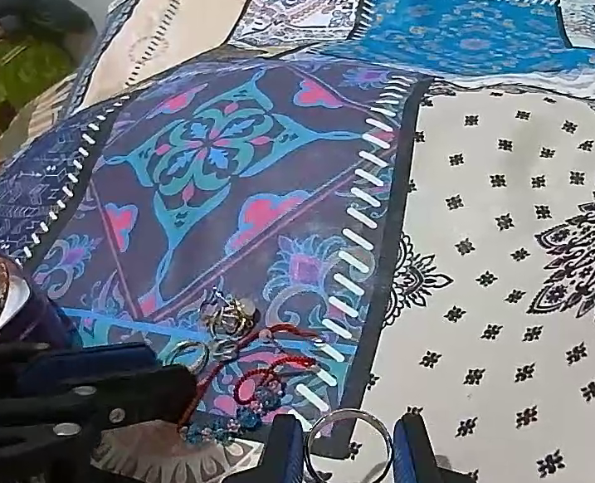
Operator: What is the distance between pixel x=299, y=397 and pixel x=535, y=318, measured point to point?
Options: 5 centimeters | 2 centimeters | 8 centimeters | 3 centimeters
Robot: 8 centimeters
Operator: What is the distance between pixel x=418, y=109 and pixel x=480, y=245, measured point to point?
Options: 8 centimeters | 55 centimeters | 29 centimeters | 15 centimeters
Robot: 8 centimeters
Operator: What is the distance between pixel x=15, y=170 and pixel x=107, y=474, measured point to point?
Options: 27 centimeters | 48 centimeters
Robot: 27 centimeters
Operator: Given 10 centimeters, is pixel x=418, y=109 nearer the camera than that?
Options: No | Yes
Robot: No
